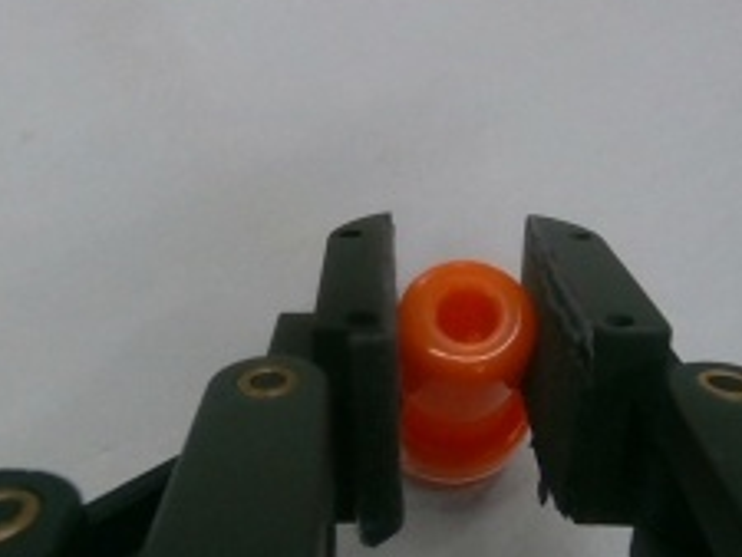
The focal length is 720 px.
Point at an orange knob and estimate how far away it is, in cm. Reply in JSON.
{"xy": [463, 304], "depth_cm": 10.2}
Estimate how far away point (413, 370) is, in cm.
9.9
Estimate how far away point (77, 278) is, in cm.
12.9
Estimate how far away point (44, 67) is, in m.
0.152
